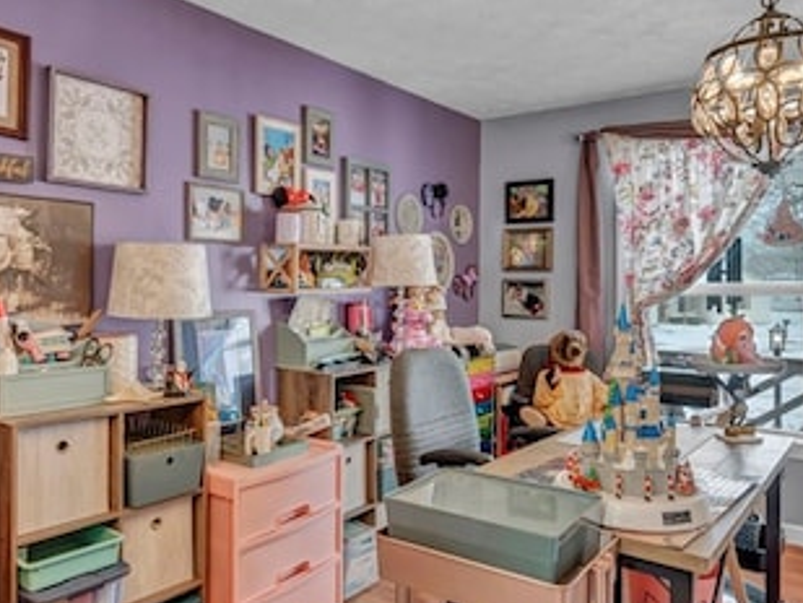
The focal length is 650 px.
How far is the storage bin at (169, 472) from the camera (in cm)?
205.9
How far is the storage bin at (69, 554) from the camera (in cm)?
185.0
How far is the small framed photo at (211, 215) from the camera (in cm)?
258.2
